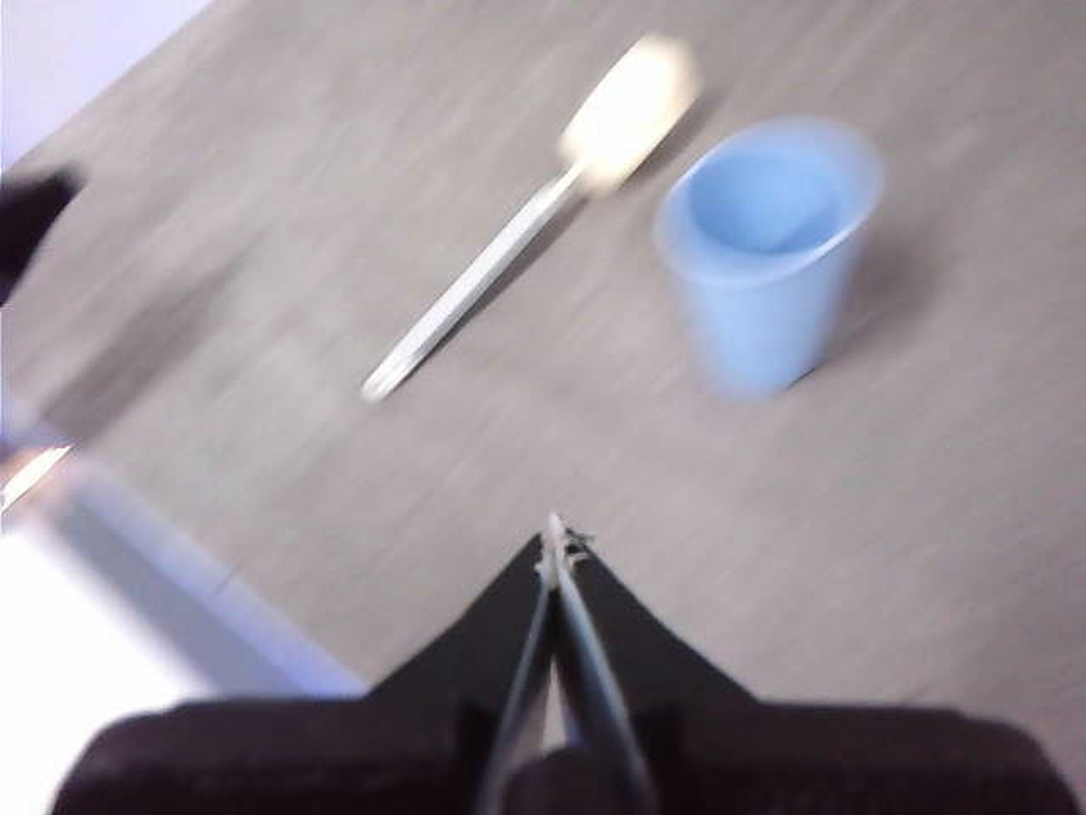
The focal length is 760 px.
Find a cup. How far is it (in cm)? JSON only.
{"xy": [759, 228], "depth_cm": 38.9}
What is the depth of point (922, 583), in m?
0.341
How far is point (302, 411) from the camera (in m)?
0.481
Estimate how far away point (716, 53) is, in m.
0.580
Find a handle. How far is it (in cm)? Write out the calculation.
Location: (462, 296)
Endpoints: (366, 398), (579, 167)
Span in the image = √((579 - 366)² + (398 - 167)²) = 314 px
Physical span ≈ 20.6 cm
Distance from the camera = focal length × physical span / span in the image = 760 × 20.6 / 314 = 49.9 cm
